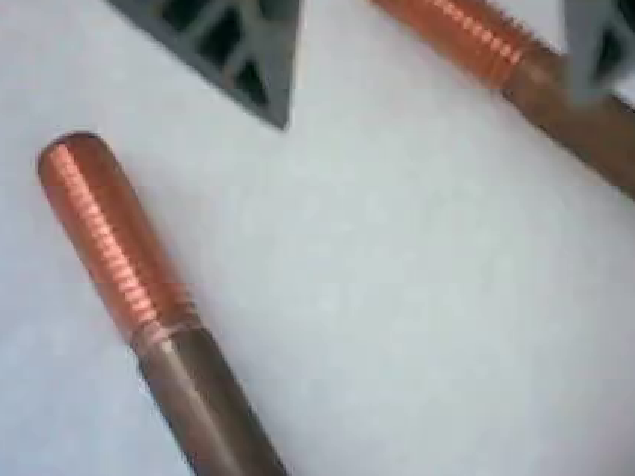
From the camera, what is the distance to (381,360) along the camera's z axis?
203mm

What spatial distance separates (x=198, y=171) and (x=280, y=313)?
0.160 feet

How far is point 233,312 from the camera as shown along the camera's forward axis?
204mm

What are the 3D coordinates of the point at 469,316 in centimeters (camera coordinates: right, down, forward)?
(4.4, 2.3, 19.9)

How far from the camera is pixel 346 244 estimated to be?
201mm

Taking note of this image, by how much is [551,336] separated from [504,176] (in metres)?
0.049

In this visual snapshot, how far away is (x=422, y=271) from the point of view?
0.199 metres

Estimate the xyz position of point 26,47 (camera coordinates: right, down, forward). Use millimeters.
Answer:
(-85, -56, 203)

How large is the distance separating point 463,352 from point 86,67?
0.456ft

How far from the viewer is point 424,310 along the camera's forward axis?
20.0 cm

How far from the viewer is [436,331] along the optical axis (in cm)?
20.0

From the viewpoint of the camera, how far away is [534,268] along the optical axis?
0.640ft

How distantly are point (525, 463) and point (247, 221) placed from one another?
109 mm

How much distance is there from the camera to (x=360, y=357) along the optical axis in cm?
20.3

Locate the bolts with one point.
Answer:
[195,384]
